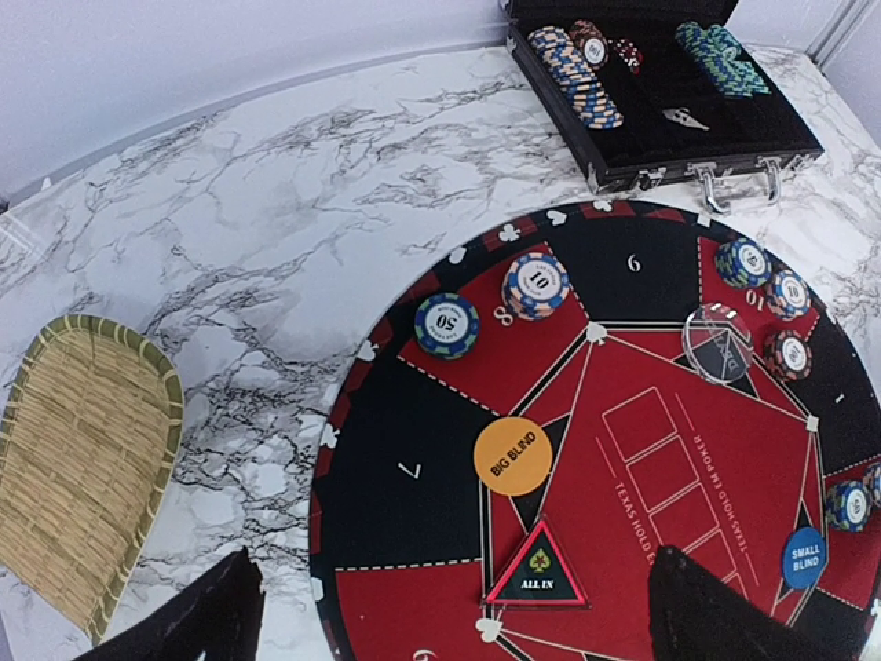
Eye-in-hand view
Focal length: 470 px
Would moving the gripper leftward in the image take it from the blue disc @ x=805, y=557 toward the orange disc @ x=512, y=450?

yes

Scanning the photo from the right edge inward, does the orange disc @ x=512, y=450 show up later than the blue disc @ x=805, y=557?

yes

